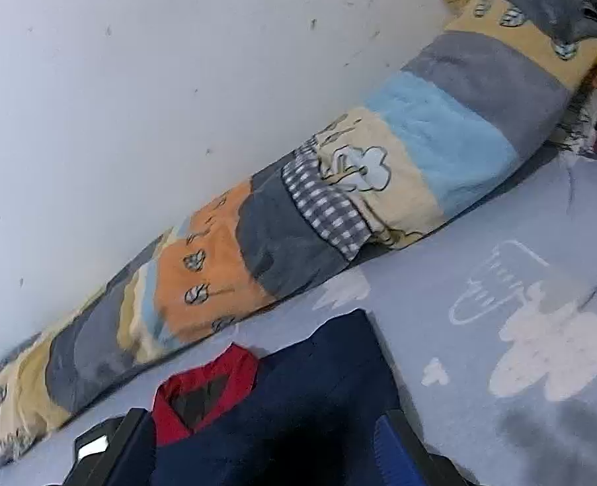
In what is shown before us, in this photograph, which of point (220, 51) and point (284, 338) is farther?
point (220, 51)

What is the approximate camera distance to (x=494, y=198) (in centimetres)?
51.2

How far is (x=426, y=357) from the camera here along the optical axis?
14.29 inches

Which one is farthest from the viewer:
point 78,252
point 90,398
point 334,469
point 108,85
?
point 78,252

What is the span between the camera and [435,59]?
62.1 centimetres

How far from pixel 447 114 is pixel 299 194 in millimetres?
243

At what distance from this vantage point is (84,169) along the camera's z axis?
1015mm

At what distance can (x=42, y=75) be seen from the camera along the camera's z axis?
0.899 metres

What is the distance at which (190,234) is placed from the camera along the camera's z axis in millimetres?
708

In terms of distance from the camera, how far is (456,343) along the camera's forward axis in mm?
353

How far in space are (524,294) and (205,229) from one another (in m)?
0.511

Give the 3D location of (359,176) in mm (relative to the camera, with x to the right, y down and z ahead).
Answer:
(85, -92, 553)

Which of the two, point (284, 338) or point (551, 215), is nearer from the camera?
point (551, 215)

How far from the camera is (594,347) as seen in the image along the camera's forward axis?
0.257 m

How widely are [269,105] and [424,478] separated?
1.060 m

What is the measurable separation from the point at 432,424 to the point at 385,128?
0.434 m

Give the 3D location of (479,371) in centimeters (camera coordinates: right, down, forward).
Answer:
(15.8, 10.3, 31.2)

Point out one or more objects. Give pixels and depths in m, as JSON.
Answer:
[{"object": "rolled patchwork quilt", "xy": [320, 213], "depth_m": 0.540}, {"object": "collar", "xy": [204, 392], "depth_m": 0.496}, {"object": "garment", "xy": [320, 385], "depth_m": 0.381}]
